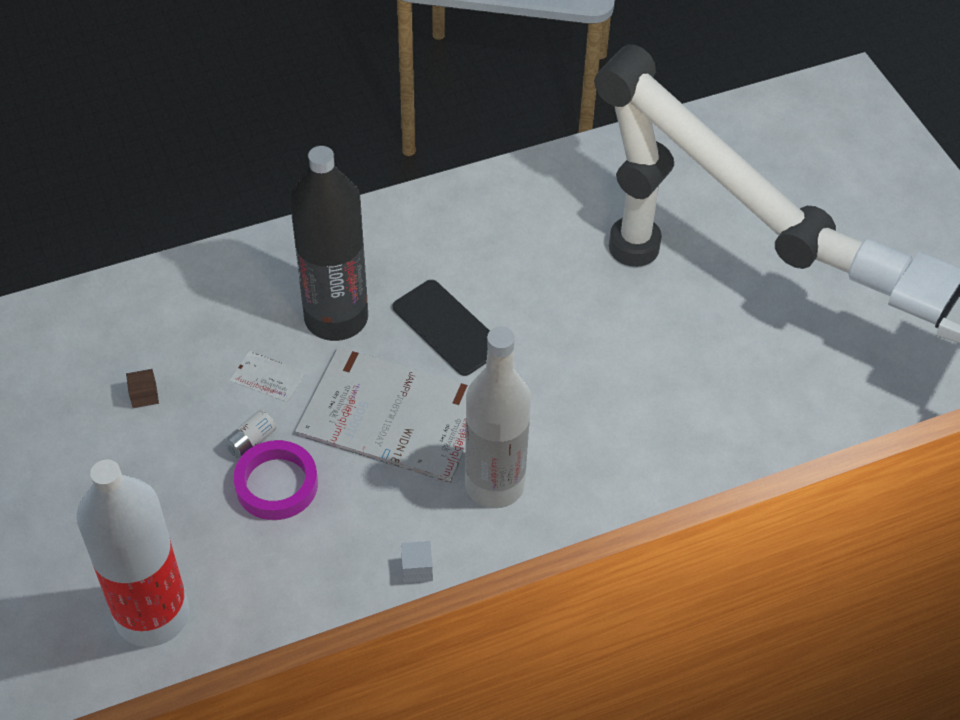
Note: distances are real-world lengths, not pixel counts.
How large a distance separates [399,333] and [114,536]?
59.1 cm

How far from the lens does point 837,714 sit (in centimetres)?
176.9

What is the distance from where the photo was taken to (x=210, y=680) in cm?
115.3

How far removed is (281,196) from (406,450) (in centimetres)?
145.4

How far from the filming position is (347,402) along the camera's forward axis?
201.9 cm

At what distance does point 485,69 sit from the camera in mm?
3558

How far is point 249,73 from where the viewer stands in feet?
11.61

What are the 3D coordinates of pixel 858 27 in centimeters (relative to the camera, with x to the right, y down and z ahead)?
(89.3, -78.4, 366.3)

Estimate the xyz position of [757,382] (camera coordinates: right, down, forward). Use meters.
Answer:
(0.368, 0.030, 2.061)

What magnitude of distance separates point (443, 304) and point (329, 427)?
0.25 metres

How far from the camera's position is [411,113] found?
3293 millimetres

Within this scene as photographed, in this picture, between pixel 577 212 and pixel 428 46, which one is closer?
pixel 577 212

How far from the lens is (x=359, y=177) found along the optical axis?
10.992 ft

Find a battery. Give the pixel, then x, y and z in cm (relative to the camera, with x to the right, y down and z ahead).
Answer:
[250,433], at (-29.0, 9.3, 196.3)

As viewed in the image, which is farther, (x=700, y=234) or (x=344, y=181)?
(x=700, y=234)

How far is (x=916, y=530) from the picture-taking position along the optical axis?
1430 millimetres

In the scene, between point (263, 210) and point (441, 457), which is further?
point (263, 210)

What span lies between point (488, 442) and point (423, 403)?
8.60 inches
